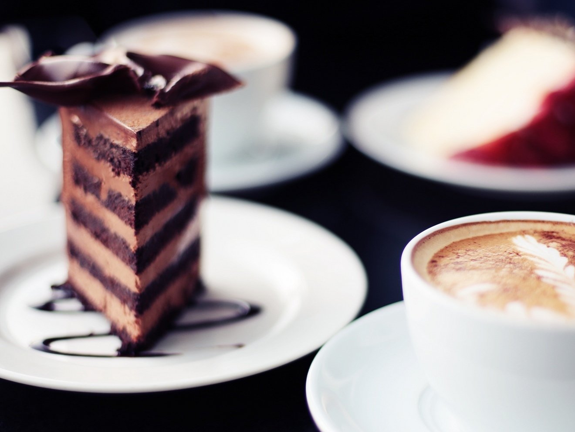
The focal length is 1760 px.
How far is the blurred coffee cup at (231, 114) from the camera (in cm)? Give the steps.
Edge pixels: (103, 40), (296, 40)
Actual span ≈ 12.4 cm
Span in the image = 296 - 103 = 193 px
Depth = focal length · actual span / span in the image = 1760 · 12.4 / 193 = 113.1 cm
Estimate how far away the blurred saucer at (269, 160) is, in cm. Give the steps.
Edge pixels: (44, 164), (341, 133)
Actual span ≈ 19.2 cm
Span in the image = √((341 - 44)² + (164 - 133)²) = 299 px
Depth = focal length · actual span / span in the image = 1760 · 19.2 / 299 = 113.0 cm
